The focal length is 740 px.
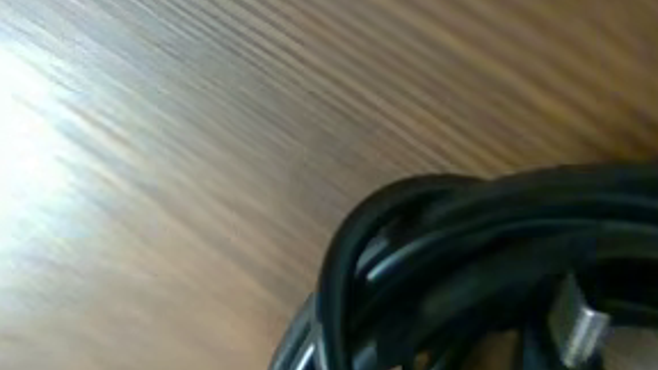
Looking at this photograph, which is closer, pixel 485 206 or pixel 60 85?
pixel 485 206

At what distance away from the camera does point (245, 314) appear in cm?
11.0

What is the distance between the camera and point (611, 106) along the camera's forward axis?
8.7 cm

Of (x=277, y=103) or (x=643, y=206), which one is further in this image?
(x=277, y=103)

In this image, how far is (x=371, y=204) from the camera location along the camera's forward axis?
0.091 m

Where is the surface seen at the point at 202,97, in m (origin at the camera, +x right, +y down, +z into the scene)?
(-0.018, -0.012, 0.106)

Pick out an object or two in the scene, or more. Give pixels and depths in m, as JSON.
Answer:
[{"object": "small silvery plug", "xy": [574, 336], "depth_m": 0.084}]

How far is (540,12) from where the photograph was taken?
0.087 meters

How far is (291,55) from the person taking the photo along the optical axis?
100 mm

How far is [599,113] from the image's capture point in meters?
0.087

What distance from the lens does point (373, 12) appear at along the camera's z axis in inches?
3.72

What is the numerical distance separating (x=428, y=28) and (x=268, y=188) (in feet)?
0.102

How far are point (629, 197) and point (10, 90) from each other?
9.4 cm

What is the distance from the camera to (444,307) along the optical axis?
0.282 feet

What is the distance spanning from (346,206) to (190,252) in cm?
2.7

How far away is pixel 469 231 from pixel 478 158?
0.013 metres

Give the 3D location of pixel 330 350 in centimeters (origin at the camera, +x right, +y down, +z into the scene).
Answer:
(0.0, 1.9, 8.3)
